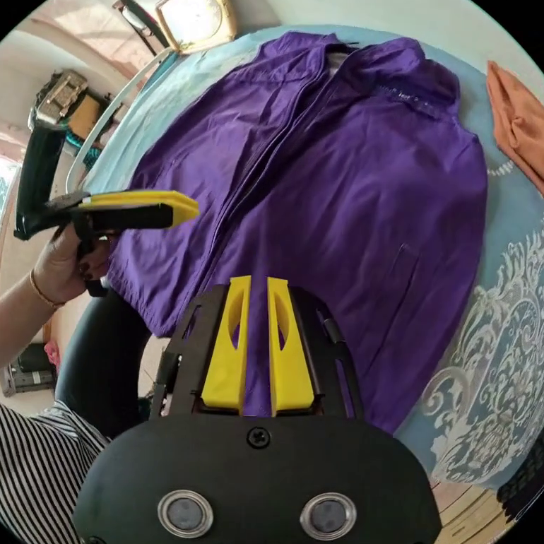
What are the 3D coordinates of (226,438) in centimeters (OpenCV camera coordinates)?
(-1.2, 4.4, 4.0)

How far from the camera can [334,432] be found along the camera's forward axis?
0.140 ft

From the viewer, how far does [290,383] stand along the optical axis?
6.3 centimetres

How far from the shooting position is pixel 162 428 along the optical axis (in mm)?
39

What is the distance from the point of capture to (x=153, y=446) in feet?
0.112

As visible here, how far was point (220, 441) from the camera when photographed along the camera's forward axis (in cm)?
3.9

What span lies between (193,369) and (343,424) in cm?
5.4

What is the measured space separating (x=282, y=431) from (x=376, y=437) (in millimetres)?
29

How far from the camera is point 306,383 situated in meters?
0.063

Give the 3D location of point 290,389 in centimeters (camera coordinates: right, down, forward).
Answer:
(0.7, 4.1, 6.1)

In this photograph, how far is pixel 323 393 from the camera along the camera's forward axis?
0.060m

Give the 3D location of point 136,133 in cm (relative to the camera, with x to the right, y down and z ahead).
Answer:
(-43.3, -46.9, 46.6)

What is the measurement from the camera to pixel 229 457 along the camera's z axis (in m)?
0.036

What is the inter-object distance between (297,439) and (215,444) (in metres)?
0.022

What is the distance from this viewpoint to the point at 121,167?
44.8 centimetres
